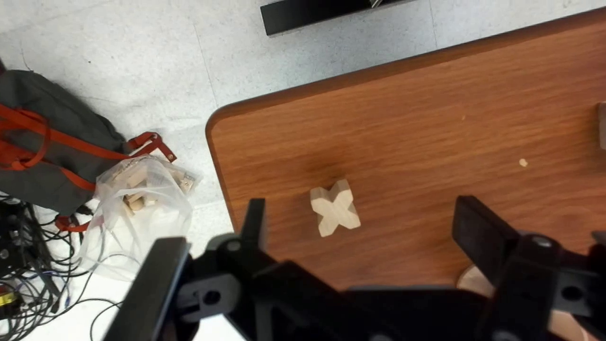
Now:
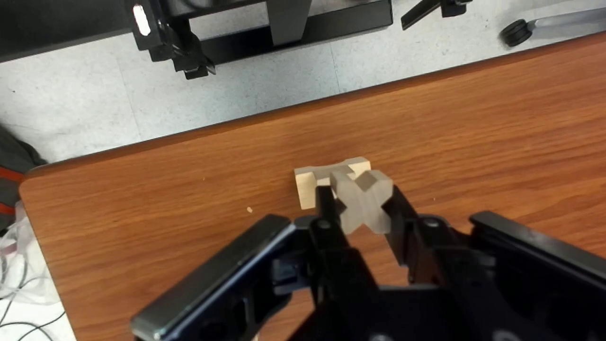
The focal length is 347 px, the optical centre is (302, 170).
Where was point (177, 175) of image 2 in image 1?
[426, 112]
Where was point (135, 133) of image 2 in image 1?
[212, 104]
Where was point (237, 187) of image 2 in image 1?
[511, 129]
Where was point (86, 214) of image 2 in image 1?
[296, 168]
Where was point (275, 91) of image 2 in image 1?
[364, 55]
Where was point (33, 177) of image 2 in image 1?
[230, 116]
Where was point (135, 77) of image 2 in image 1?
[213, 43]
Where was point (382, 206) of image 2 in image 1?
moved
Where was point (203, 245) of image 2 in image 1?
[450, 212]
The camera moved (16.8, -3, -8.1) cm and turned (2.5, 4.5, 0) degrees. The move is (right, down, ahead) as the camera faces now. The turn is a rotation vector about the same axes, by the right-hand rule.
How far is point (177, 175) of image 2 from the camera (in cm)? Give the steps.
In image 1: (426, 112)
Lens distortion: small
With the camera's turn undone = (426, 112) rotated by (-2.5, -4.5, 0) degrees = (395, 129)
Parallax in x = 395 - 177 = 218 px
Pixels from centre = 395 - 302 = 93 px
Depth = (focal length * move right - pixels from centre * move ahead) / parallax = (347 * 16.8 - 93 * (-8.1)) / 218 = (5829.6 - (-753.3)) / 218 = 6582.9 / 218 = 30.2 cm
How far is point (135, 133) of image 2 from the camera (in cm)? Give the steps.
In image 1: (212, 104)
Lens distortion: small
With the camera's turn undone = (212, 104) rotated by (-2.5, -4.5, 0) degrees = (183, 118)
Parallax in x = 183 - 135 = 48 px
Pixels from centre = 183 - 302 = -119 px
Depth = (focal length * move right - pixels from centre * move ahead) / parallax = (347 * 16.8 - (-119) * (-8.1)) / 48 = (5829.6 - 963.9) / 48 = 4865.7 / 48 = 101.4 cm
